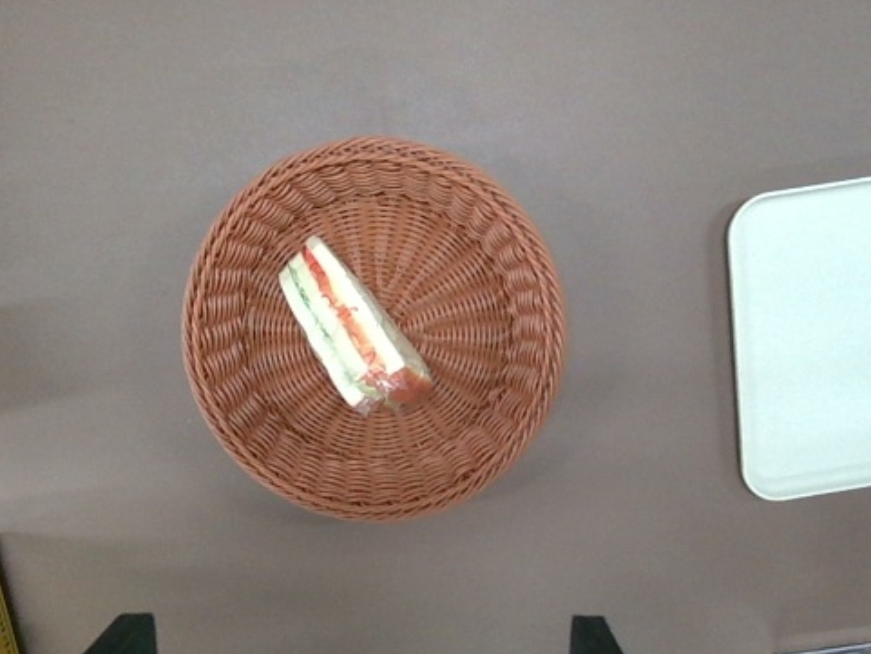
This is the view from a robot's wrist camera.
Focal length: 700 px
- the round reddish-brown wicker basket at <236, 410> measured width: 29.0 cm
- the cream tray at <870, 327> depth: 59.6 cm
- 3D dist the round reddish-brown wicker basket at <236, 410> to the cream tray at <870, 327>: 53.7 cm
